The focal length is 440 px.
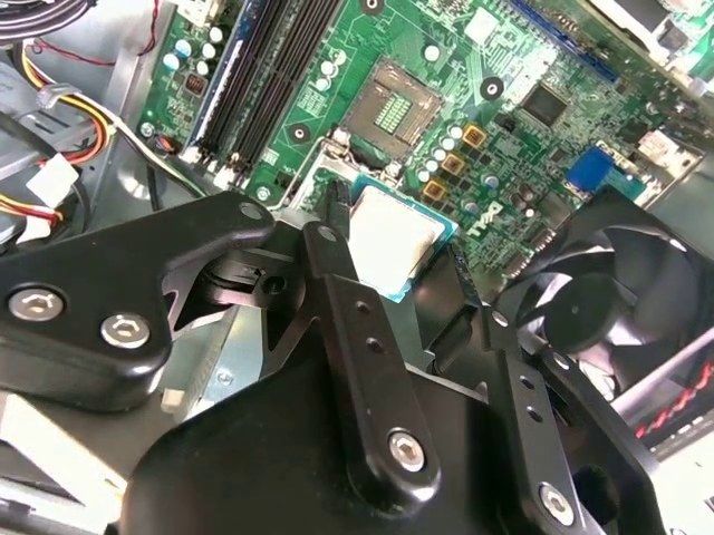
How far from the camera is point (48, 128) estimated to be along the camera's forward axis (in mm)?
252

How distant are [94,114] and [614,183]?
27.0 centimetres

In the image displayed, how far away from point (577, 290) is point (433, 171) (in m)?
0.10

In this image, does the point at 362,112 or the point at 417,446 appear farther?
the point at 362,112

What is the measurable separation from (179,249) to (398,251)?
0.08m

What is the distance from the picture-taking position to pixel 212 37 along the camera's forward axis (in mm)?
212

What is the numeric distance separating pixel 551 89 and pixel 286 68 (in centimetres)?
13.9

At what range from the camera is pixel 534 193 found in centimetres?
26.0

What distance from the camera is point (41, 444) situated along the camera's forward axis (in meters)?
0.06

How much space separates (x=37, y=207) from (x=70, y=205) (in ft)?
0.15

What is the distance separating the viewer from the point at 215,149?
0.797 feet

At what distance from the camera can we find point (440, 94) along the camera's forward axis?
23.4 cm

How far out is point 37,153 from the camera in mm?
185

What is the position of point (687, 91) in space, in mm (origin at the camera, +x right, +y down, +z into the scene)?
(125, -65, 164)

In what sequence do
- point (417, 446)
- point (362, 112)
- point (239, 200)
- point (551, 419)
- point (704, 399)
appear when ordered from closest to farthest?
point (417, 446) < point (551, 419) < point (239, 200) < point (704, 399) < point (362, 112)

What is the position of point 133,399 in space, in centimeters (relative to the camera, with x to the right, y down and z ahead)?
(-3.2, 1.9, 6.2)

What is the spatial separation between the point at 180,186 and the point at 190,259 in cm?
21.4

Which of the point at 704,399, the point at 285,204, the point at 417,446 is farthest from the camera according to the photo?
the point at 285,204

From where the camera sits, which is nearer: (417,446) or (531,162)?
(417,446)

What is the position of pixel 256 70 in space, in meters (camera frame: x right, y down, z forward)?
(-0.051, -0.099, 0.226)

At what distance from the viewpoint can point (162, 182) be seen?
0.28 m

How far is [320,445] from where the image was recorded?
0.210ft

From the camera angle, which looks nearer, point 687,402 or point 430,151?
point 687,402
